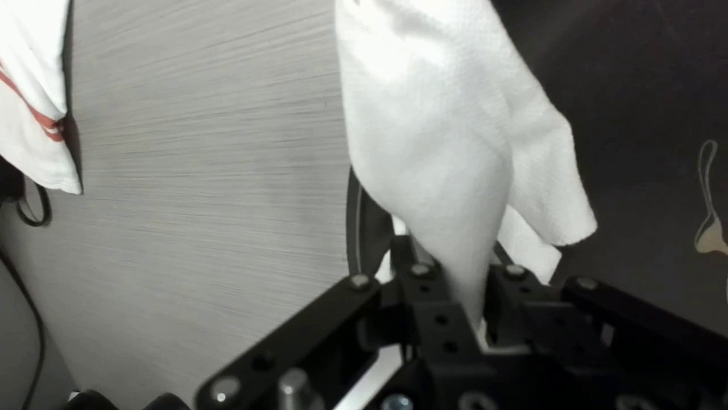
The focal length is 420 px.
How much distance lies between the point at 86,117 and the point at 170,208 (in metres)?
0.117

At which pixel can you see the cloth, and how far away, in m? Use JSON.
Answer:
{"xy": [432, 125], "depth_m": 0.125}

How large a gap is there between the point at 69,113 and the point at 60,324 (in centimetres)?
41.6

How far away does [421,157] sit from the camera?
13.0 cm

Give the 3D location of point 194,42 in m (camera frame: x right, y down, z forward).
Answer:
(-0.109, -0.106, 0.270)

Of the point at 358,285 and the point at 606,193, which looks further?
the point at 606,193

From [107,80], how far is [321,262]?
0.759ft

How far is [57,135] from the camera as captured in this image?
1.243 feet

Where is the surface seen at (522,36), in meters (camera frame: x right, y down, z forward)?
(0.060, -0.064, 0.158)

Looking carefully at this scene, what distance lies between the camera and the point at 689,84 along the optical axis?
0.145m

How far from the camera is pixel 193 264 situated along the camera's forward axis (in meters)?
0.372

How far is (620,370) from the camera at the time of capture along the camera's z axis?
81mm

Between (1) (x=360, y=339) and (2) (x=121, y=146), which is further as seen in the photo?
(2) (x=121, y=146)

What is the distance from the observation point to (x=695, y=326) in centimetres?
10.5

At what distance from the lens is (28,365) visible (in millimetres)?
667

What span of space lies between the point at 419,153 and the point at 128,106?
0.298m

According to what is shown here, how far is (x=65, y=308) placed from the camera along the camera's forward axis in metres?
0.598
